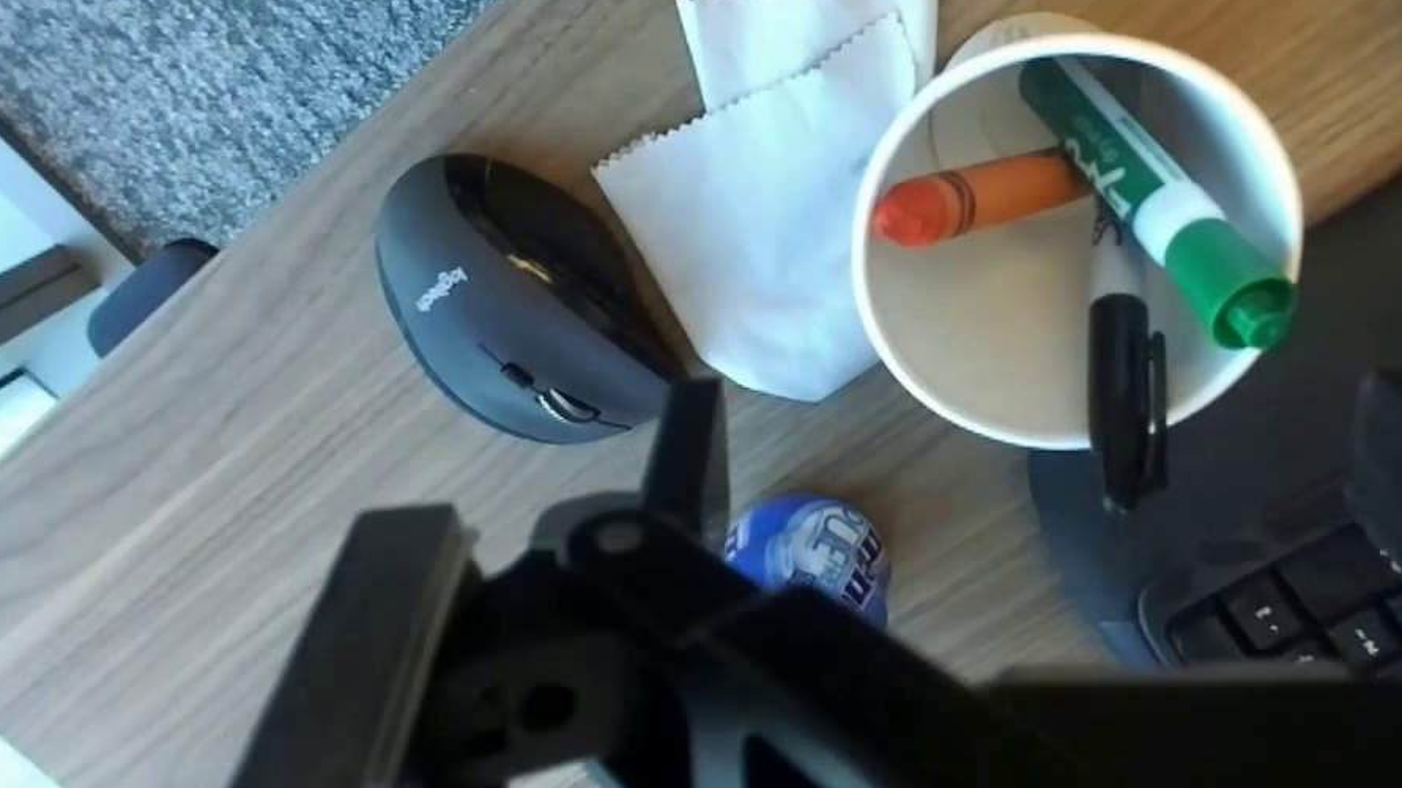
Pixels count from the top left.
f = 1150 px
Not the pixel distance, the real one: how far is the black cap near (1123, 390) from the orange crayon near (986, 196)? Answer in cm. A rough figure will do. Reply in plain English.
Roughly 5 cm.
The green-capped marker near (1138, 170) and the white paper cup near (933, 375): distance? Answer in cm. A rough figure will do. Reply in plain English.
Just about 6 cm.
